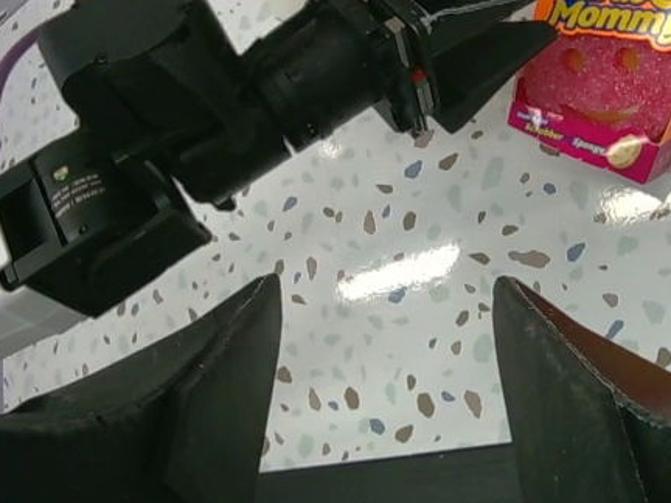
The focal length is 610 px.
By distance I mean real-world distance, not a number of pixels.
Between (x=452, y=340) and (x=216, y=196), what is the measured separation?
232 mm

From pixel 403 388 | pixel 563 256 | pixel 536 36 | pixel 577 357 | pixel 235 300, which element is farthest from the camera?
pixel 403 388

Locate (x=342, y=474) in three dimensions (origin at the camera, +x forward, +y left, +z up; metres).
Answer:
(0.517, -0.007, -0.184)

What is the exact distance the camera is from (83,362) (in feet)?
2.510

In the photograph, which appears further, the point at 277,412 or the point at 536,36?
the point at 277,412

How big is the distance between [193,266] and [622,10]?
0.478 metres

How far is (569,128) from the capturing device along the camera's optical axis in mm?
374

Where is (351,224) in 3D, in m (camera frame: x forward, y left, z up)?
(0.533, -0.015, 0.024)

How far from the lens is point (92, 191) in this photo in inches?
11.34

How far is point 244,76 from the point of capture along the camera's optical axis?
0.931 feet

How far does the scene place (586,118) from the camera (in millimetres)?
363

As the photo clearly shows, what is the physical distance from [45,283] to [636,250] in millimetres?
344

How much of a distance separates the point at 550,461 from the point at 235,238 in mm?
543

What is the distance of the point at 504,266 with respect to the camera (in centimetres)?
44.4

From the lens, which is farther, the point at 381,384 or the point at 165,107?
the point at 381,384

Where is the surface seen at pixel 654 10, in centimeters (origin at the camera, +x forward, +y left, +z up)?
(31.2, -17.4, 13.2)

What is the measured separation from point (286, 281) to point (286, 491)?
0.604ft

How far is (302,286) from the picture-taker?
1.847ft

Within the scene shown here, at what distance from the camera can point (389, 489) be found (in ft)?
1.603

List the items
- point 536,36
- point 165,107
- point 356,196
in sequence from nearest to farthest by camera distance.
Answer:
point 165,107 < point 536,36 < point 356,196

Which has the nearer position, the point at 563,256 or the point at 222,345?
the point at 222,345

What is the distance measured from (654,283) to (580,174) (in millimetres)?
89

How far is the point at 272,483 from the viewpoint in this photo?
1.846ft
